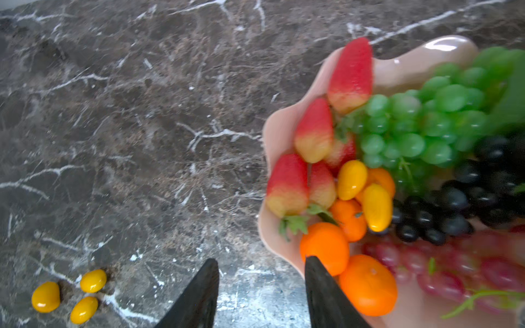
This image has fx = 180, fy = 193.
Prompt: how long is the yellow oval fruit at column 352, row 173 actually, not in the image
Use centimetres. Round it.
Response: 3 cm

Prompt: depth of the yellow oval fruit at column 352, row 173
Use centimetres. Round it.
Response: 18 cm

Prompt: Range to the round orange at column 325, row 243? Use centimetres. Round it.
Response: 16 cm

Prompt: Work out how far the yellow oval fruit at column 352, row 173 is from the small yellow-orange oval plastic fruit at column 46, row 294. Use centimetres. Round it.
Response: 45 cm

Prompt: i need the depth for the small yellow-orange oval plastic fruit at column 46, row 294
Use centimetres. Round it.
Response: 27 cm

